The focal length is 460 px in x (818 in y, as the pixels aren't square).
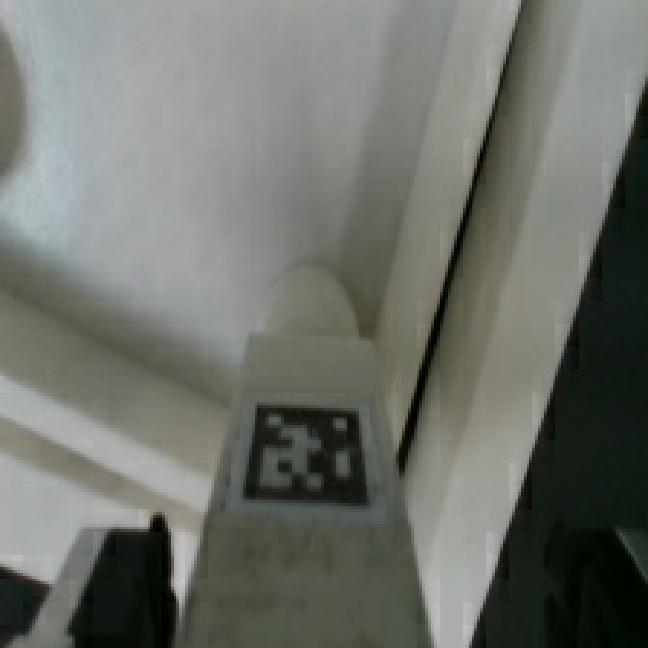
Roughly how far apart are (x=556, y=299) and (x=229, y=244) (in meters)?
0.09

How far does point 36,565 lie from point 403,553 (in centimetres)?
11.2

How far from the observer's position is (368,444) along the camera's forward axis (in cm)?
7.8

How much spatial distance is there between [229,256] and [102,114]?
0.04 meters

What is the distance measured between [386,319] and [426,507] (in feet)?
0.11

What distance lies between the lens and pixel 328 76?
128mm

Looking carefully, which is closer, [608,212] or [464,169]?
[464,169]

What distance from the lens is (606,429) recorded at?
160 mm

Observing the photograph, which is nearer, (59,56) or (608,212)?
(59,56)

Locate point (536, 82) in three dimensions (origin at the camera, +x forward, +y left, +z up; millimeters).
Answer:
(108, -49, 31)

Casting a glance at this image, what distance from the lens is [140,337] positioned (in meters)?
0.14

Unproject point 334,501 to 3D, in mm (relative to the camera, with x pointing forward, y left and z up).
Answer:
(70, -1, -16)

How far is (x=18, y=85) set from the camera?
0.12 meters

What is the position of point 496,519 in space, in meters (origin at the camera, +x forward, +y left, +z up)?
(0.130, -0.047, -0.032)

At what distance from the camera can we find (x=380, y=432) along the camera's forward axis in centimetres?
8.1

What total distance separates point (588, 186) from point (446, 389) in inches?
1.75

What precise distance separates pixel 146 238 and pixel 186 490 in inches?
1.69

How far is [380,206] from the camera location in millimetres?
135

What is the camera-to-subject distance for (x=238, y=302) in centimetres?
13.7

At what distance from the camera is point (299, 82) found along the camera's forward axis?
0.418 feet
